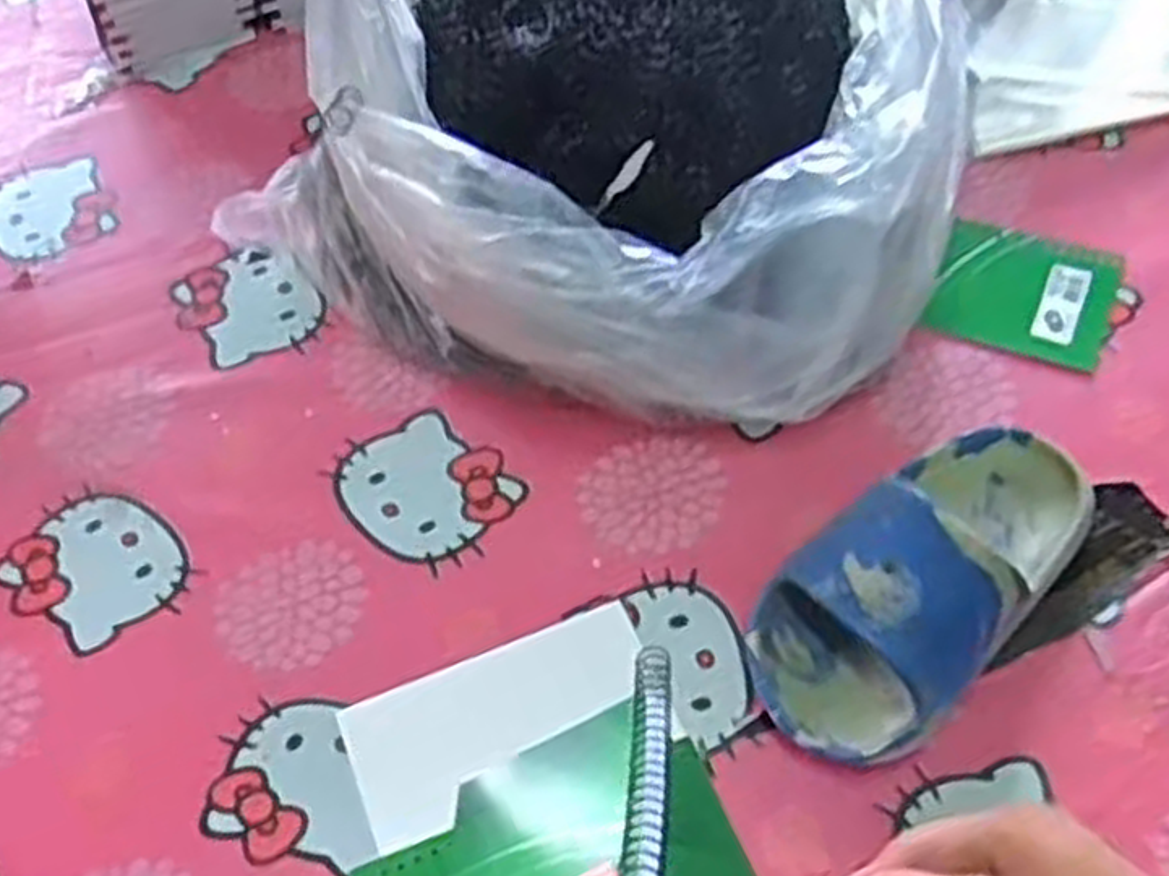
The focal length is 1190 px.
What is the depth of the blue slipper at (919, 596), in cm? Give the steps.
Edges: (1033, 433), (788, 739)
Physical span parallel to the image plane: about 15.8 cm
Apparent span = sqrt((1033 - 788)^2 + (739 - 433)^2) = 392 px
Depth = focal length * physical span / apparent span = 1190 * 15.8 / 392 = 48.0 cm
